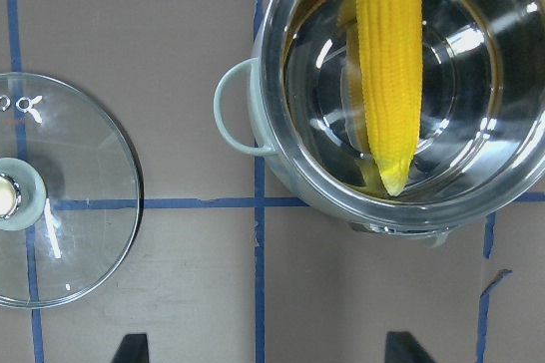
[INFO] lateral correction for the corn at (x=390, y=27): right
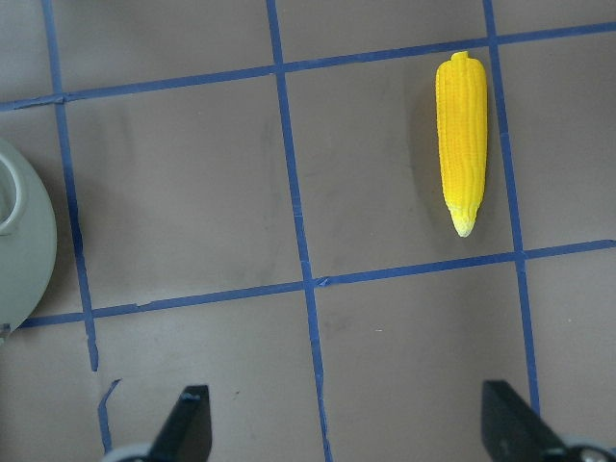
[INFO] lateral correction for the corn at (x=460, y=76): right
